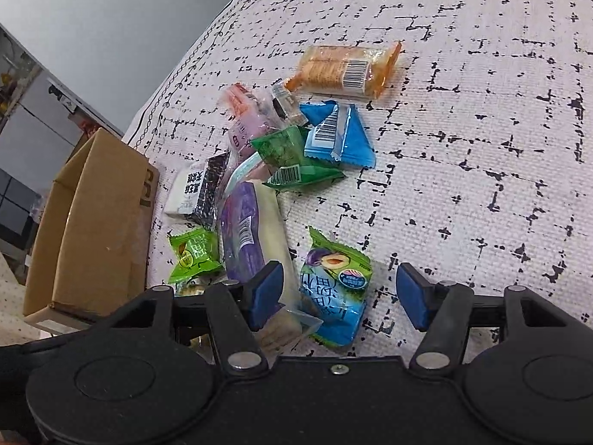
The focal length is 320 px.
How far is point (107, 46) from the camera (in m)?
0.94
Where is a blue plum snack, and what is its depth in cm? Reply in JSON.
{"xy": [337, 294], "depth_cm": 14.7}
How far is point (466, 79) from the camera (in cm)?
19.5
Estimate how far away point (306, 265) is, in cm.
16.0
